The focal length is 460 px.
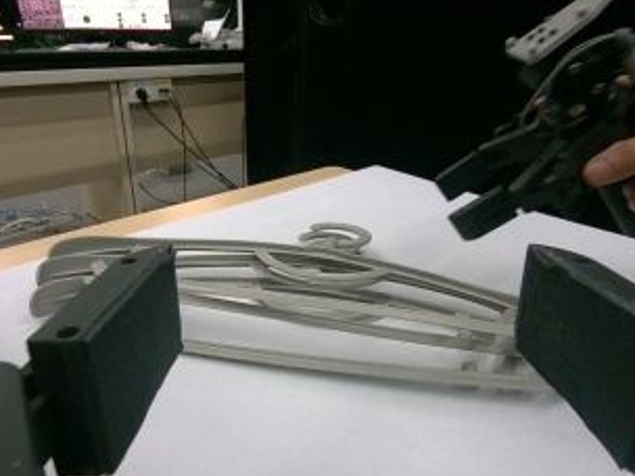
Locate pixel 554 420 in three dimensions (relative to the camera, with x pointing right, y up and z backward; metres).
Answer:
(0.146, -0.112, -0.278)

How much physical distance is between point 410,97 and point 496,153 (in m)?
0.948

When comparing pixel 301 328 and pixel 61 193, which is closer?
pixel 301 328

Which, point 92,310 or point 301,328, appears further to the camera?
point 301,328

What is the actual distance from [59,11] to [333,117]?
129.9 cm

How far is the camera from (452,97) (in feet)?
3.706

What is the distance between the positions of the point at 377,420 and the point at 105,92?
1627 mm

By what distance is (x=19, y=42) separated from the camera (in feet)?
5.763

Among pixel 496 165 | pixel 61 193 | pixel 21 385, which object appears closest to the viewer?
pixel 21 385

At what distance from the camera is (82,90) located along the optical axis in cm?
151.0

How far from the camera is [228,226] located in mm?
515

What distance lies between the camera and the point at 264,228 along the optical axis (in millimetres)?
516

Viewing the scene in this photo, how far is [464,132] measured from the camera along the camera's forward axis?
112.6 centimetres

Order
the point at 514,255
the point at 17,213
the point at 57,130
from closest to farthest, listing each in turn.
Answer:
the point at 514,255
the point at 57,130
the point at 17,213

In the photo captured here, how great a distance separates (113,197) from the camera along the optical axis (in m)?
1.794

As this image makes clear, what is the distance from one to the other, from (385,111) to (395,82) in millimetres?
90

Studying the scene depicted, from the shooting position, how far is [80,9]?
190.6 cm

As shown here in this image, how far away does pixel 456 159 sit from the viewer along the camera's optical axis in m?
1.169

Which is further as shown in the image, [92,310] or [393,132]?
[393,132]

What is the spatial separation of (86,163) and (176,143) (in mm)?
354

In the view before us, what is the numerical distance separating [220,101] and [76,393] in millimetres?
1957

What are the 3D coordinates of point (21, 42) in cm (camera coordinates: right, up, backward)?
(-116.5, 77.0, -176.1)

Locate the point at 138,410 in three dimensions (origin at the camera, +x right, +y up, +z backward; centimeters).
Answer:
(-3.2, -3.1, -8.0)
